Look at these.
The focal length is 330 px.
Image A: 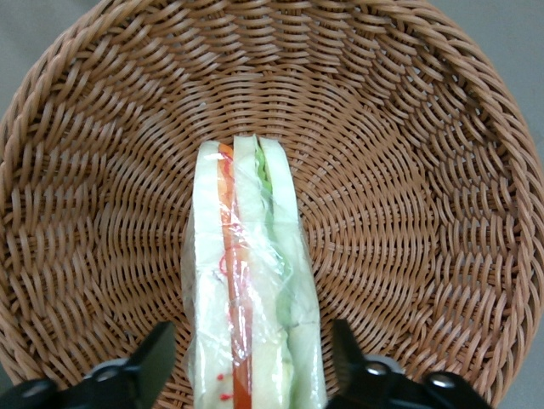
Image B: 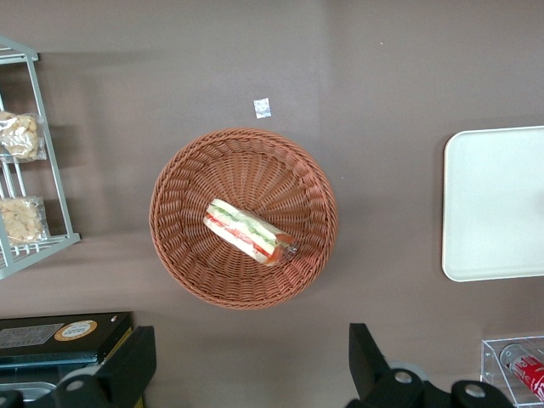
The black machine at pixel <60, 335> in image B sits 53.2cm from the camera.
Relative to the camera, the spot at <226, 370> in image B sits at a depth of 62.6cm.
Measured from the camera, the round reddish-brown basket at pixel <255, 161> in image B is 54.5cm away.
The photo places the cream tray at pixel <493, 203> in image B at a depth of 57.0cm.
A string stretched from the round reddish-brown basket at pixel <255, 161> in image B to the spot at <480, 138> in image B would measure 38.0cm.
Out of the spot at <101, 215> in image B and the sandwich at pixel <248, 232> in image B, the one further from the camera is the spot at <101, 215> in image B.
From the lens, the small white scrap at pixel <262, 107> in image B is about 54.3cm away.
